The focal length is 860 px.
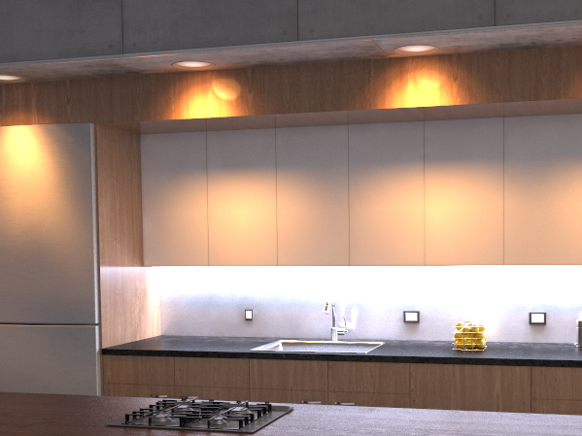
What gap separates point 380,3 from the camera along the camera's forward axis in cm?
438

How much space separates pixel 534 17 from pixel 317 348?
2.49m

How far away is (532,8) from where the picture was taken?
4145 millimetres

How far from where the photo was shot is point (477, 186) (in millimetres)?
5226

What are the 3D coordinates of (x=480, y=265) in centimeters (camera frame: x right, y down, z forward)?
(116, 29, 520)

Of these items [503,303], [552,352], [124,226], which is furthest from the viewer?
[124,226]

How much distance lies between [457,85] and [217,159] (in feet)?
5.81

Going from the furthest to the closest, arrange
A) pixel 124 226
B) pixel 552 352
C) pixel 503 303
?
pixel 124 226
pixel 503 303
pixel 552 352

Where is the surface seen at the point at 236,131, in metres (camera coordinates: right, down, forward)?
(-0.35, -0.56, 5.74)

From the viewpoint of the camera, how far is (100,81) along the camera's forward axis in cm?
544

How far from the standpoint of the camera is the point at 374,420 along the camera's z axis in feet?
11.3

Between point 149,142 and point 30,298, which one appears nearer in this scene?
point 30,298

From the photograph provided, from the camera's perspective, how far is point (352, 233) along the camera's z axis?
547 centimetres

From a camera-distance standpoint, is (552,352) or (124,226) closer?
(552,352)

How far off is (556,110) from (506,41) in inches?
27.0

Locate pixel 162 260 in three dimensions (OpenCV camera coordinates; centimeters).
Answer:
(-87, 29, 589)

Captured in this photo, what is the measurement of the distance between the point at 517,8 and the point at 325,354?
2148 millimetres

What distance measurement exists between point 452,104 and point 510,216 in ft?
2.81

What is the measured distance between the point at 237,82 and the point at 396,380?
1.97m

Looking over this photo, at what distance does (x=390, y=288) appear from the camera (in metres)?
5.62

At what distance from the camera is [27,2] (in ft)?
16.5

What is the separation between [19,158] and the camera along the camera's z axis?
18.2ft

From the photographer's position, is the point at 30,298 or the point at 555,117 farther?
the point at 30,298
